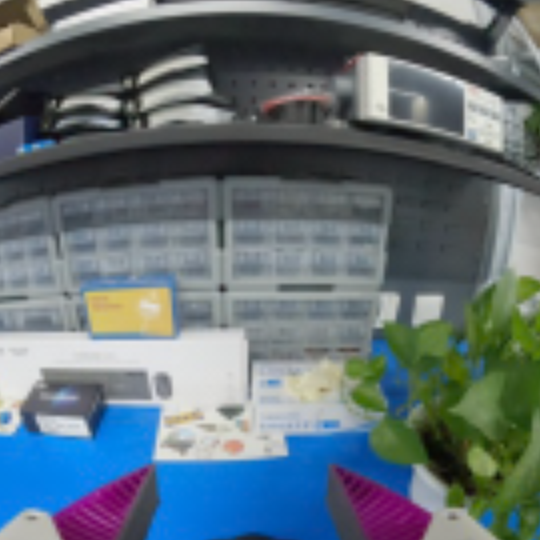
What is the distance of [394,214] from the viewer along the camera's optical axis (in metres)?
0.750

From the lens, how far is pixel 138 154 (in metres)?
0.651

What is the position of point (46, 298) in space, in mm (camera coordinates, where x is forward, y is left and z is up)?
(567, 422, -37)

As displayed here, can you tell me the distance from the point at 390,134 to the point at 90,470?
2.133 ft

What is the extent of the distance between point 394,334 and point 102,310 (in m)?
0.443

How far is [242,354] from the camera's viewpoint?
0.562m

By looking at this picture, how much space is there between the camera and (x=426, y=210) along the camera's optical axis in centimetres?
75.0

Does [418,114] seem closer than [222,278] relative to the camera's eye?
Yes

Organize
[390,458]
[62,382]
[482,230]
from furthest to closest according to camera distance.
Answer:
[482,230]
[62,382]
[390,458]

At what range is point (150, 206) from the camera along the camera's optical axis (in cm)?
53.9

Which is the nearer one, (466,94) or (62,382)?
(466,94)

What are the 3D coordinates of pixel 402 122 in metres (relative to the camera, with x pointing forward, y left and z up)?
(0.358, -0.153, 0.177)

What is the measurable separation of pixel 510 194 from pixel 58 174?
1.071m

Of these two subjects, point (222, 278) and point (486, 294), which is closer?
point (486, 294)

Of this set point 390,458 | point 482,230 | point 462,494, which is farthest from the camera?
point 482,230

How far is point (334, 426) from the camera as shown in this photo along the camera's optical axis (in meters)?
0.530

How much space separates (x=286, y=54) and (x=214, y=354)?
0.606 metres

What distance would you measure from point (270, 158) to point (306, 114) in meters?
0.306

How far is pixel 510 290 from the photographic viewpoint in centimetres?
37.1

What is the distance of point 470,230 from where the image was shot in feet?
2.536

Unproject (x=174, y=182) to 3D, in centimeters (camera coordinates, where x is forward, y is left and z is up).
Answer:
(52.9, 14.7, 14.4)

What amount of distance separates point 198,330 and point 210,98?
1.262 feet

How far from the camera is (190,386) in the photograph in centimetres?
57.2
